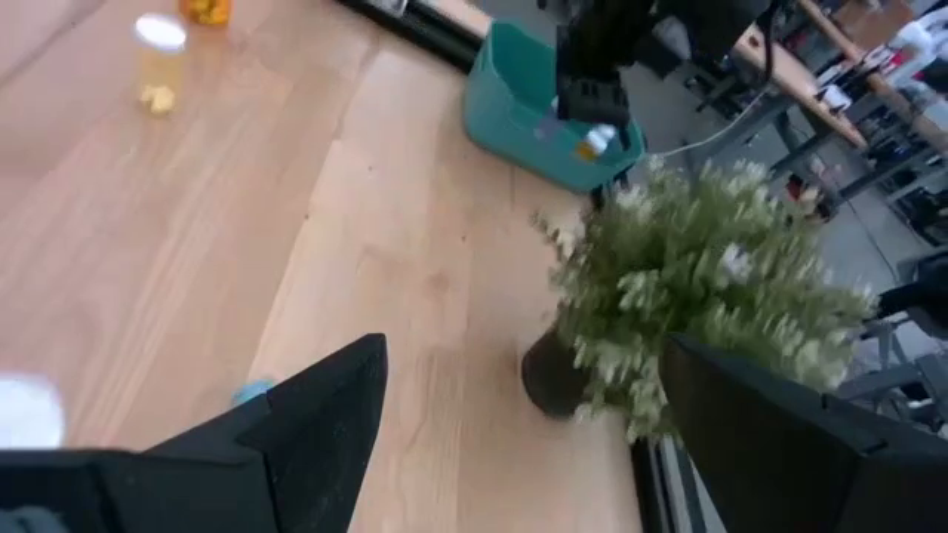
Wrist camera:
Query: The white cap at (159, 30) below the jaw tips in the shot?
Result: No.
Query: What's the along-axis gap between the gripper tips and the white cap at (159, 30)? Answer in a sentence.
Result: The forward distance from the fingertips along the approach axis to the white cap at (159, 30) is 23.4 centimeters.
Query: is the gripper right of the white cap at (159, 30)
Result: yes
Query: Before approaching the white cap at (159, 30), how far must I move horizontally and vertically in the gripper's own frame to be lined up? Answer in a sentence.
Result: In the gripper's frame, pointing the fingers straight at the white cap at (159, 30) calls for a shift of 20.9 centimeters left and 9.2 centimeters up.
